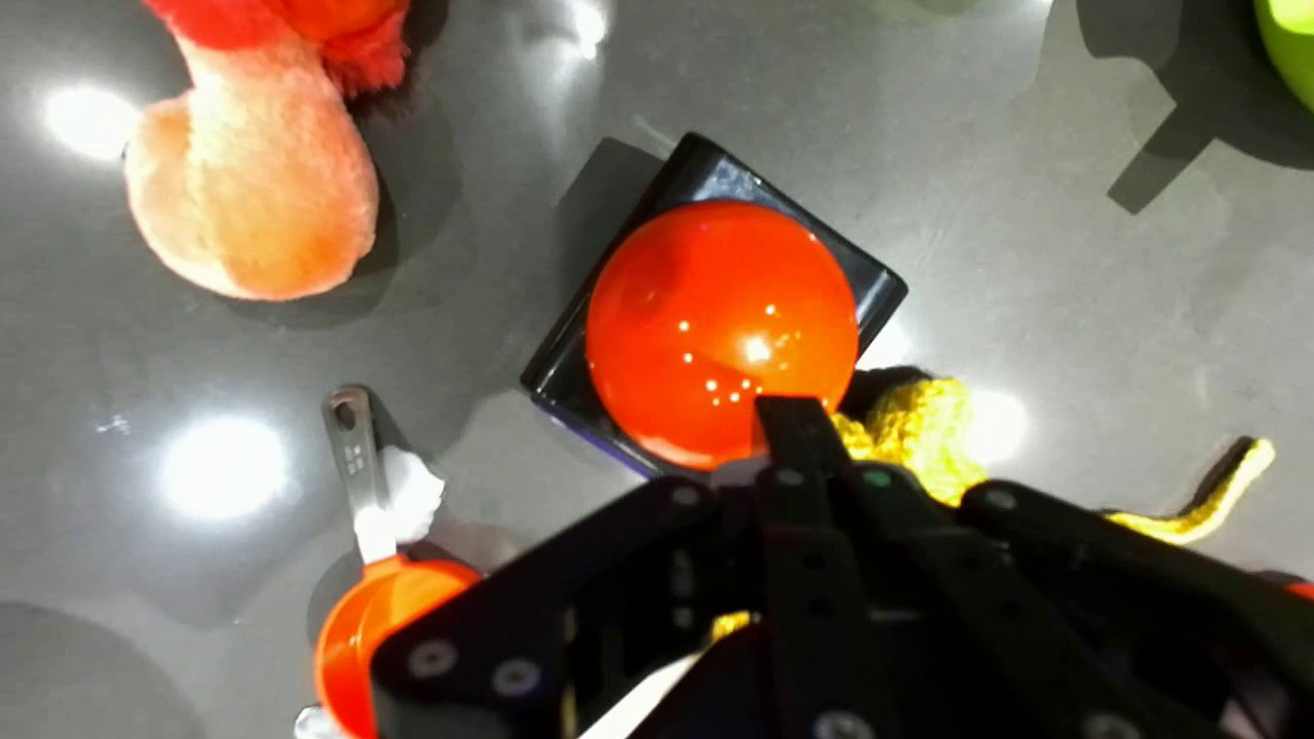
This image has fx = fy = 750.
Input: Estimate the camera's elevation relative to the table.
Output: Approximately 33.2 centimeters.
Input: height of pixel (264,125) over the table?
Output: Approximately 6.7 centimeters.
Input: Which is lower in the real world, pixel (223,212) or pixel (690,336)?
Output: Pixel (223,212).
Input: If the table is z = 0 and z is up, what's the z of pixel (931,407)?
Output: Approximately 4.3 centimeters.
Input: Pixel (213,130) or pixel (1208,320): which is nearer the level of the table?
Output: Pixel (1208,320).
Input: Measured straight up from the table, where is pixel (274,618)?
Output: Approximately 0.0 centimeters.
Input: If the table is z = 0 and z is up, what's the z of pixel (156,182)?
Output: Approximately 6.7 centimeters.
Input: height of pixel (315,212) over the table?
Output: Approximately 5.9 centimeters.
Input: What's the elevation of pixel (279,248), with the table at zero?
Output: Approximately 6.0 centimeters.
